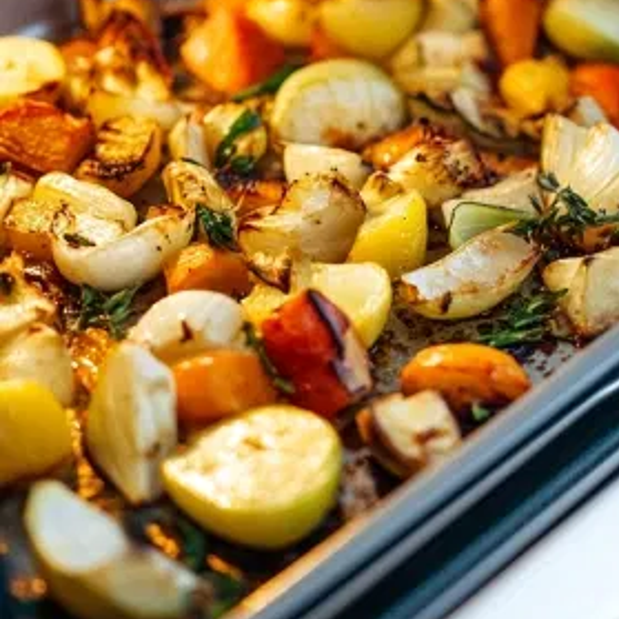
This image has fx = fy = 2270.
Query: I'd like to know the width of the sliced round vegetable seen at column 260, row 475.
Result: about 0.050 meters
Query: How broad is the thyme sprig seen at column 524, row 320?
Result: about 0.015 meters
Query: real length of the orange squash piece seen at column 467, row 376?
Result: about 0.038 meters
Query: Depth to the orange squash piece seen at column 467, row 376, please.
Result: about 0.690 meters
